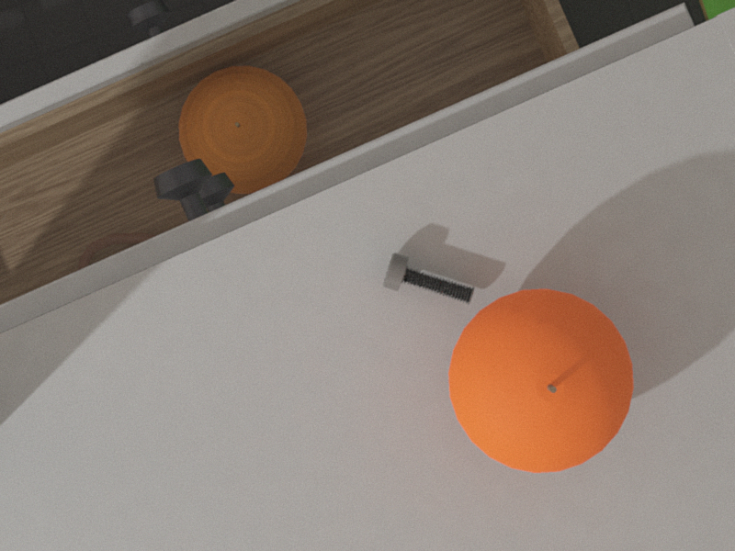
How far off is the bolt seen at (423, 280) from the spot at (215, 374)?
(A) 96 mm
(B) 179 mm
A
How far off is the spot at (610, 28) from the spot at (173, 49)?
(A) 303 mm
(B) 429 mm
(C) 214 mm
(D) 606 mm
A
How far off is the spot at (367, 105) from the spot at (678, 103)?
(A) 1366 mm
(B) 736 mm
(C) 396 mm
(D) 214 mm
C
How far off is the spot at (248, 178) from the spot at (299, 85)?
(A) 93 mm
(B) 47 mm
A
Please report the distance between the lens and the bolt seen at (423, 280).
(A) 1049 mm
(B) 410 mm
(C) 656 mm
C
